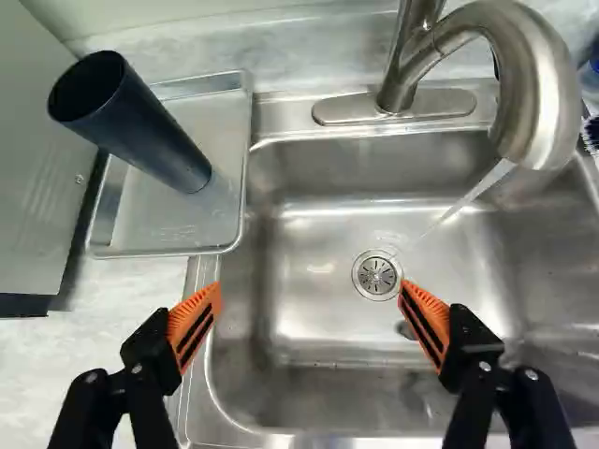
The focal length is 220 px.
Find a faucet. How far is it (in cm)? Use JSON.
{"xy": [536, 85], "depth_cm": 12.7}
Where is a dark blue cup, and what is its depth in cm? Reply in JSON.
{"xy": [140, 127], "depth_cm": 22.8}
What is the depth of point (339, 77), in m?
0.394
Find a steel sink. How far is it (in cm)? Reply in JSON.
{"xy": [310, 352], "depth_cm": 44.9}
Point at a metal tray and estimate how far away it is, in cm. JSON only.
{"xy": [177, 240], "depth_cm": 33.0}
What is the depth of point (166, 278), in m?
0.323
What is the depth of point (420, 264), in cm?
49.3
